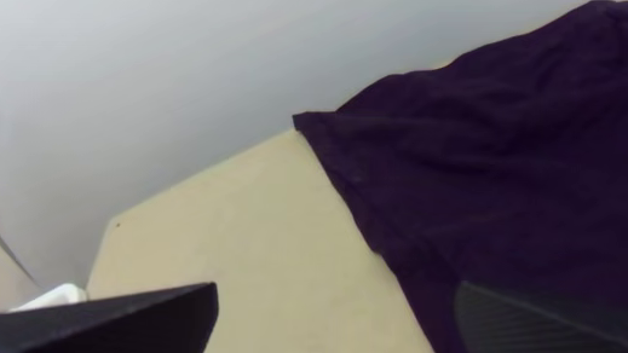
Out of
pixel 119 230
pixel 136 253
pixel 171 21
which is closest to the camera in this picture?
pixel 136 253

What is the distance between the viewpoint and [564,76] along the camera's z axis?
0.33 m

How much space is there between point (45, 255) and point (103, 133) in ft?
1.05

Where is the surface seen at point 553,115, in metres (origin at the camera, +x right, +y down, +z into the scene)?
(0.178, -0.047, 0.274)

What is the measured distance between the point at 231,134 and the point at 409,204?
1.274ft

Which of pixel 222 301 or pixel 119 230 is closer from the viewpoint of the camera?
pixel 222 301

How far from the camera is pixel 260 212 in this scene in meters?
0.38

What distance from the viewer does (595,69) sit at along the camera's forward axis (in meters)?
0.31

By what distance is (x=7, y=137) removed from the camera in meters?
0.57

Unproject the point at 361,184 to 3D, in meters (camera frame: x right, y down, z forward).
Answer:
(0.038, 0.006, 0.335)

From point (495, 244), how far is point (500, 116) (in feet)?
0.36

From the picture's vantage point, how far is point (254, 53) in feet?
1.85

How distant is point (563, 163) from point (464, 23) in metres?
0.39

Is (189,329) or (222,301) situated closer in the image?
(189,329)

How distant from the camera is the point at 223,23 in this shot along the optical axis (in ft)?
1.76

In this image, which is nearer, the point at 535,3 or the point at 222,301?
the point at 222,301

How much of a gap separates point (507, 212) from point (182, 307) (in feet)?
0.73

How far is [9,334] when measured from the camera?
48 mm

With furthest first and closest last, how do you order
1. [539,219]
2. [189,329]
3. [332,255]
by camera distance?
[332,255]
[539,219]
[189,329]

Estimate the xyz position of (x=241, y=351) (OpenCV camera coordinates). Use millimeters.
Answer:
(-49, 116, 258)

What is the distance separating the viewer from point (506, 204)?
0.824 ft

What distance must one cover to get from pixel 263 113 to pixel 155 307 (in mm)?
549

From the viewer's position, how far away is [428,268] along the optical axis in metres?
0.24
